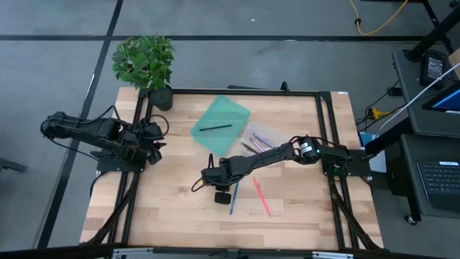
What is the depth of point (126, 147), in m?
0.77
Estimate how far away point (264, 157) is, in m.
0.74
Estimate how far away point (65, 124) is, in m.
0.73
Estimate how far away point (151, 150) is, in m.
0.84
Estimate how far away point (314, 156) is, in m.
0.73
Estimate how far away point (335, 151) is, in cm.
86.3
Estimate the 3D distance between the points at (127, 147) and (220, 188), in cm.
38.2
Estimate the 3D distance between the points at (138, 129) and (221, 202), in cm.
42.8
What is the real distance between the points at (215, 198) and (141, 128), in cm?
39.3
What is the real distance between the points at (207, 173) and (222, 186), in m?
0.17
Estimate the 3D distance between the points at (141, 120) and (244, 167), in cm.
43.8
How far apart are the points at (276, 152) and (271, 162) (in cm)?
3.8
